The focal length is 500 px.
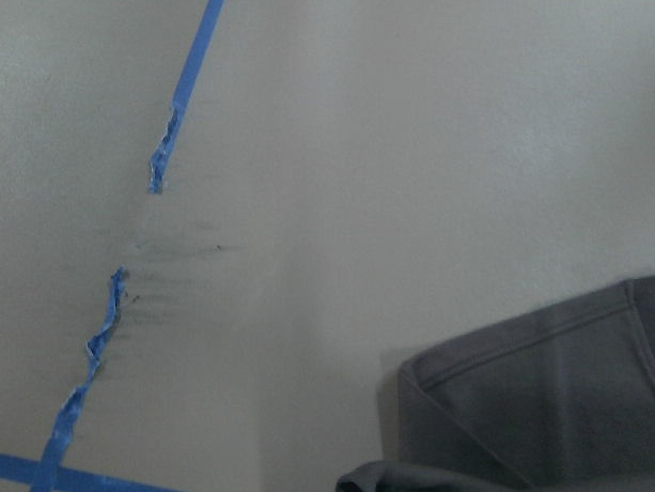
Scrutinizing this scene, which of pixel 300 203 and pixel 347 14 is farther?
pixel 347 14

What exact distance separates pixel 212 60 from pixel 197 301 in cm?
15.3

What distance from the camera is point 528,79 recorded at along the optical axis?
31.7 centimetres

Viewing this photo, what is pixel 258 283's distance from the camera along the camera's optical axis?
26.2 cm

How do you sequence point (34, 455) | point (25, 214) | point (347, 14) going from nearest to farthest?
1. point (34, 455)
2. point (25, 214)
3. point (347, 14)

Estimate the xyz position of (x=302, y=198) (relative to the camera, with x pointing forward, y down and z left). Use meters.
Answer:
(0.280, -0.027, 0.014)

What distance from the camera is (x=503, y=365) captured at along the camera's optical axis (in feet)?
0.824

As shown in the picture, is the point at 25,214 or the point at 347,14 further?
the point at 347,14

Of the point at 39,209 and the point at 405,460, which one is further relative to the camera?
the point at 39,209

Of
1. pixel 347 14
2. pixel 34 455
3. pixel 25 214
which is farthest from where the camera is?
pixel 347 14

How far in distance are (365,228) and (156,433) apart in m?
0.147

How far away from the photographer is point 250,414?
239 millimetres

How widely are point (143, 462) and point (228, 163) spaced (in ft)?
0.526

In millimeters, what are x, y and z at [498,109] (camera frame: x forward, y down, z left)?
(308, -85, -106)

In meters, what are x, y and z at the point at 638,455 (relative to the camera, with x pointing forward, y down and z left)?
(0.238, 0.101, -0.151)

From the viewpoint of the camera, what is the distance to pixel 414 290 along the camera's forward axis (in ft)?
0.868

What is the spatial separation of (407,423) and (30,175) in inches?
9.52

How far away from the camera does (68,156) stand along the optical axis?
283 millimetres

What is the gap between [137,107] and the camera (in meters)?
0.296

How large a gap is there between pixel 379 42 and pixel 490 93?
0.078m

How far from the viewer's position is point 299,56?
1.032 feet

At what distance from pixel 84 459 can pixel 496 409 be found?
196mm

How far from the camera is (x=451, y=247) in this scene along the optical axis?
27.4 cm
